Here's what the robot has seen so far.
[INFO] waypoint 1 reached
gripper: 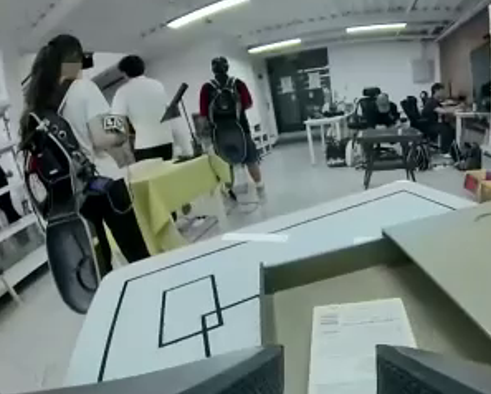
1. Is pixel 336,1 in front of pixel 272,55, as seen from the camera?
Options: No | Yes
Yes
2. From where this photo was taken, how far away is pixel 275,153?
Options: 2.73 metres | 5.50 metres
5.50 metres
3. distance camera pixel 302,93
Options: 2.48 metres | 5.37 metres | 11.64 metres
5.37 metres
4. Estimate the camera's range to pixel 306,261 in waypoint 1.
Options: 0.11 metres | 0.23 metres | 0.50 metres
0.23 metres
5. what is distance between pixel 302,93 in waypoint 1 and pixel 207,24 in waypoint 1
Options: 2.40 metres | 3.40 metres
2.40 metres
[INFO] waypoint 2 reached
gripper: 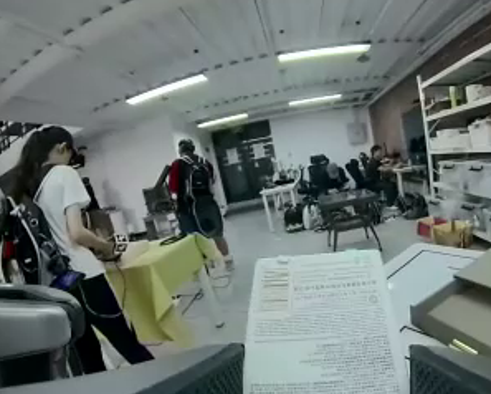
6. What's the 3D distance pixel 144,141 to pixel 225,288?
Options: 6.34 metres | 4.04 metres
4.04 metres
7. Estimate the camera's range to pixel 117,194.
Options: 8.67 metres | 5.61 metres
5.61 metres
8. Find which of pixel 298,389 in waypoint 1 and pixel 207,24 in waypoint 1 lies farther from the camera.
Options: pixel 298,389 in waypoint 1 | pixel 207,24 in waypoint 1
pixel 207,24 in waypoint 1
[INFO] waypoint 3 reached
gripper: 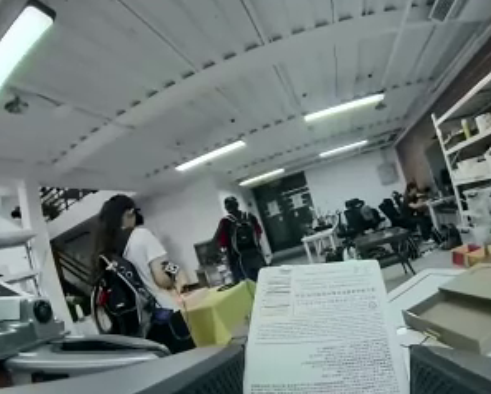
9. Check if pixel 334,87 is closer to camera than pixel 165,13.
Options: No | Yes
No
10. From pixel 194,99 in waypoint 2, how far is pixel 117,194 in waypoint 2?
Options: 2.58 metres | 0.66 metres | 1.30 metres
2.58 metres
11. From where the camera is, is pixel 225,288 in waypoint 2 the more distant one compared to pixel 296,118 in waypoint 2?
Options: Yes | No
No
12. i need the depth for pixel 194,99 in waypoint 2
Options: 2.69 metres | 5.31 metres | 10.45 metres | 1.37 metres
5.31 metres
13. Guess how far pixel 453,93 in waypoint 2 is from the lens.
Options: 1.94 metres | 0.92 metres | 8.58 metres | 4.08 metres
1.94 metres
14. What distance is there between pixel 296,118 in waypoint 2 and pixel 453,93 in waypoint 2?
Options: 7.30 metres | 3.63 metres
3.63 metres
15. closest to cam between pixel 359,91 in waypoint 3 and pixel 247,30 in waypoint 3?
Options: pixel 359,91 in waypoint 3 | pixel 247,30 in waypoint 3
pixel 247,30 in waypoint 3
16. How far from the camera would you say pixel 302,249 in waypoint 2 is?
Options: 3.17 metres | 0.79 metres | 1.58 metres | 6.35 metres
3.17 metres
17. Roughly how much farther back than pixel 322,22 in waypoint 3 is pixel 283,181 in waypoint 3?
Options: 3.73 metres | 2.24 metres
3.73 metres
